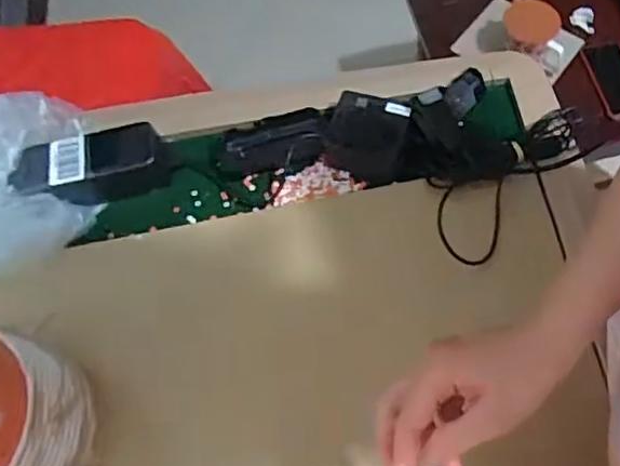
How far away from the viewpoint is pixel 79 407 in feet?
1.882

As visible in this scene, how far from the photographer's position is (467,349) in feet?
1.213

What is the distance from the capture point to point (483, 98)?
25.47 inches

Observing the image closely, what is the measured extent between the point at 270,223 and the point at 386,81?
0.667ft

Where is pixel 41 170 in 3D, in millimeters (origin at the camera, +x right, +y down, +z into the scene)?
(-246, -65, 699)

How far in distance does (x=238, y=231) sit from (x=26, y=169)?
0.210m

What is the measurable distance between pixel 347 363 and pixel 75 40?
0.699 meters

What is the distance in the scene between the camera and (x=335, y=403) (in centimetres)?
62.5

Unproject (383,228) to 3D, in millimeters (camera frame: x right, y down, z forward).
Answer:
(77, -5, 636)

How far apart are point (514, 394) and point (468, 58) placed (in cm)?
45.2

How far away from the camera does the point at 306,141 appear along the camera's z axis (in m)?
0.681

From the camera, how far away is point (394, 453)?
0.375 m

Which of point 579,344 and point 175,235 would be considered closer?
point 579,344

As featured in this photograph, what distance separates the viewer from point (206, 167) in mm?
702

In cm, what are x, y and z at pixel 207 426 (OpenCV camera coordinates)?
(-8.2, 17.3, 63.7)

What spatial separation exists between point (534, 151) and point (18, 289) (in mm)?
487

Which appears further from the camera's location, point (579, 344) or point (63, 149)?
point (63, 149)

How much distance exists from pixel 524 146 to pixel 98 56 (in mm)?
718

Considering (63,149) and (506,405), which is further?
(63,149)

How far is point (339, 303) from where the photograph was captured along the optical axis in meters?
0.635

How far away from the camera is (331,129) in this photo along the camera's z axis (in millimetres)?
666
